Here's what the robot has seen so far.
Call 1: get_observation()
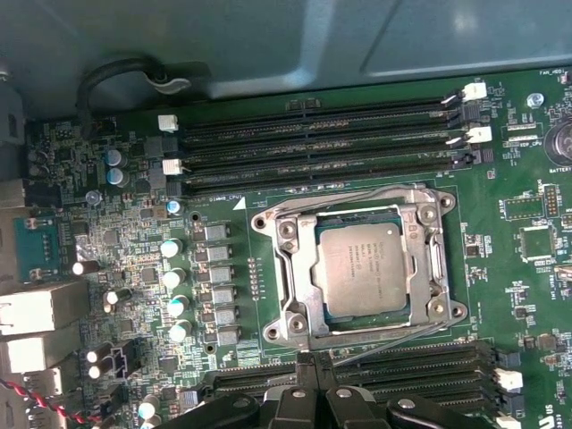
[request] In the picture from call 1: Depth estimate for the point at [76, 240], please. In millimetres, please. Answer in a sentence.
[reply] Looking through the camera, the point at [76, 240] is about 176mm away.
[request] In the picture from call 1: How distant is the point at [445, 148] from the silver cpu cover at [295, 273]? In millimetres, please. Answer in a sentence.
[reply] As the crow flies, the silver cpu cover at [295, 273] to the point at [445, 148] is 96mm.
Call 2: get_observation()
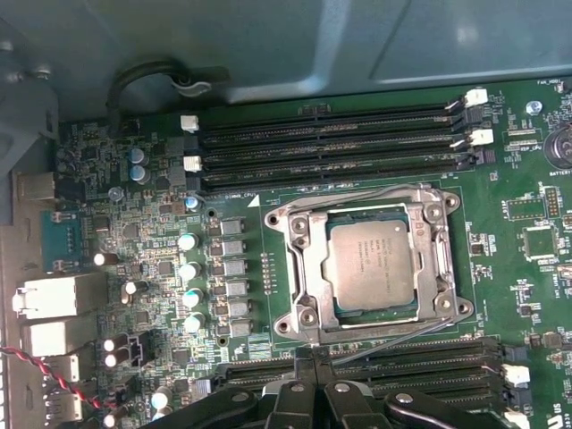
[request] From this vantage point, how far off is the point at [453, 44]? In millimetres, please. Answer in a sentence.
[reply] Relative to the camera, the point at [453, 44] sits at a depth of 153mm.
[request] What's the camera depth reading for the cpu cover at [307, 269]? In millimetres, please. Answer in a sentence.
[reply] From where the picture was taken, the cpu cover at [307, 269] is about 178mm away.
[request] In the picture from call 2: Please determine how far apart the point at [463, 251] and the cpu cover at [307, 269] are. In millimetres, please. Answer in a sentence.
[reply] distance from the point at [463, 251] to the cpu cover at [307, 269] is roughly 83mm
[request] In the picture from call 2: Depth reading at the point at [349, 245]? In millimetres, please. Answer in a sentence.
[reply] The distance from the camera to the point at [349, 245] is 177mm.
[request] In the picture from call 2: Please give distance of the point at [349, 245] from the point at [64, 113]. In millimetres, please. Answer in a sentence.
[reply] The estimated distance from the point at [64, 113] to the point at [349, 245] is 161mm.
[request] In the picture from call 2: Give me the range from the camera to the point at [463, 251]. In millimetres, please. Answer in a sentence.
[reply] Judging by eye, the point at [463, 251] is 185mm from the camera.
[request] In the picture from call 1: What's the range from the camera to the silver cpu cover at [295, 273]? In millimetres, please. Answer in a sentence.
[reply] The camera depth at the silver cpu cover at [295, 273] is 172mm.
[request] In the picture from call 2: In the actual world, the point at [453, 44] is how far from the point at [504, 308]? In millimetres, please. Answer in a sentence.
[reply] Between the point at [453, 44] and the point at [504, 308], the distance is 133mm.
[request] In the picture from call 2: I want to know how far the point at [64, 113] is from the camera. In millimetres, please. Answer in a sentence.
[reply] The picture puts the point at [64, 113] at a depth of 180mm.
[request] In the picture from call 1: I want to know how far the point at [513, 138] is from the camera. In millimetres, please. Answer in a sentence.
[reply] From where the picture was taken, the point at [513, 138] is about 179mm away.
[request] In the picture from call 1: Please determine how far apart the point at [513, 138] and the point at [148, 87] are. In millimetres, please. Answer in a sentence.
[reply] The direct distance between the point at [513, 138] and the point at [148, 87] works out to 181mm.
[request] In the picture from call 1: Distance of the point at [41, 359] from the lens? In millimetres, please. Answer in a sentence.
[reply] From where the picture was taken, the point at [41, 359] is about 149mm away.
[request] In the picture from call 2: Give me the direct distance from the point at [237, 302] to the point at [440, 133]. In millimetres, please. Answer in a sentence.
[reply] The point at [237, 302] and the point at [440, 133] sit about 137mm from each other.
